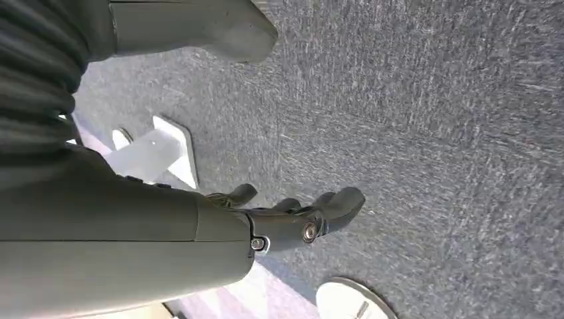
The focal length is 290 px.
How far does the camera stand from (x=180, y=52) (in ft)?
3.148

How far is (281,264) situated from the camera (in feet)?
3.900

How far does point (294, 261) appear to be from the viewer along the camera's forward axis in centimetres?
108.7

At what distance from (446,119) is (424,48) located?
135 millimetres

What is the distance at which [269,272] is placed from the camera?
52.16 inches

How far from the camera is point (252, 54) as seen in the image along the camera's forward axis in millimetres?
278

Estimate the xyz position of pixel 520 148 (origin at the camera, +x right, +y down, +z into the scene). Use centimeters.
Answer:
(39.3, -2.2, 47.1)

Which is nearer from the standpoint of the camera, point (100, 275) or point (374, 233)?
point (100, 275)

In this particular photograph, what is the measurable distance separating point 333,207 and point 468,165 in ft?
1.171

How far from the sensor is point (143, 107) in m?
1.317

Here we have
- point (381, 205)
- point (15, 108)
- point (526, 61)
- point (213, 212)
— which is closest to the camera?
point (15, 108)

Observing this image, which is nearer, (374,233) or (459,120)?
(459,120)

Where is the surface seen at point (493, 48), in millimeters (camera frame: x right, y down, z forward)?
(328, -176, 442)

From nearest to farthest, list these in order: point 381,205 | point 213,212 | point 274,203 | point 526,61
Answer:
1. point 213,212
2. point 526,61
3. point 381,205
4. point 274,203

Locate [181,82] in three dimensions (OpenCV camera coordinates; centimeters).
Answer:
(-36.2, -28.4, 103.2)

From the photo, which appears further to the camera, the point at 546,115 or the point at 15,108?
the point at 546,115

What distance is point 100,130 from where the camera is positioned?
191.9cm

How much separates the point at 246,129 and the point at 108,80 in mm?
998

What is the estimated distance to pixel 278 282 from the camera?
1303mm

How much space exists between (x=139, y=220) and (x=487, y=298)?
738 mm

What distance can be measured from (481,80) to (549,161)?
16.5 centimetres

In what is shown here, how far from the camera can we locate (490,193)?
0.530 meters

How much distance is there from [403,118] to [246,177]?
585 mm
